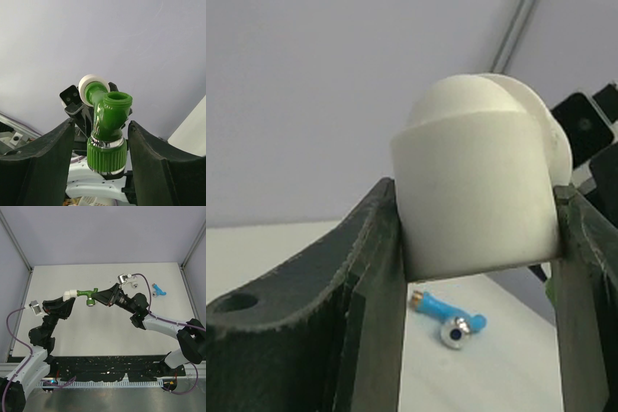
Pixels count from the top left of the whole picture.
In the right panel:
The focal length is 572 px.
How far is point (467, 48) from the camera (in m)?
0.981
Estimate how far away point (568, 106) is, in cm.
37.1
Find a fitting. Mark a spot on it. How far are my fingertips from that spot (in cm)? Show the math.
Where the fingertips would meet: pixel (481, 197), depth ≈ 14.9 cm
Fitting: pixel (475, 176), depth ≈ 12.5 cm
Ahead = object depth - fingertip depth = 12.5 - 14.9 = -2.4 cm
Right of the fingertips ≈ -0.1 cm
Down from the fingertips ≈ -0.8 cm
Straight-line distance = √(ahead² + right² + down²) = √((-2.4)² + (-0.1)² + (-0.8)²) = 2.5 cm
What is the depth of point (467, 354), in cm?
70.4
